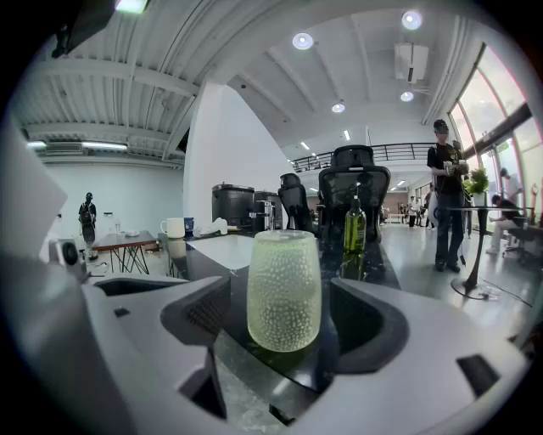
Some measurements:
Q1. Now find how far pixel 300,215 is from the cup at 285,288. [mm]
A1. 1423 millimetres

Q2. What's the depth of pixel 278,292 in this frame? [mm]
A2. 81 millimetres

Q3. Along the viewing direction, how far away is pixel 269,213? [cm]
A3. 62.8 centimetres

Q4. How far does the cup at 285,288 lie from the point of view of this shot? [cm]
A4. 8.1 centimetres

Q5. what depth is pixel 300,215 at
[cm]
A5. 147.2 centimetres

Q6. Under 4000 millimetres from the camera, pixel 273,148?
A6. yes

